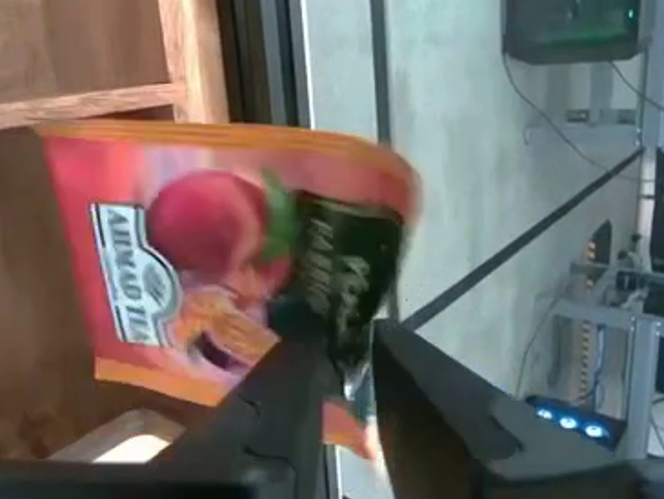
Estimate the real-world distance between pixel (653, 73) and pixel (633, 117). It comes to 0.42m.
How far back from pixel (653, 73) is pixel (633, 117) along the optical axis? Roughly 0.39m farther from the camera.
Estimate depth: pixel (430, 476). 0.08m, roughly.
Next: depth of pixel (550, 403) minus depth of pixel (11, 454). by 3.01m
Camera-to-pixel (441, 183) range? It's roughly 2.16m from the lens.
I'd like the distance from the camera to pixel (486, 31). Somewhere near 2.29m.
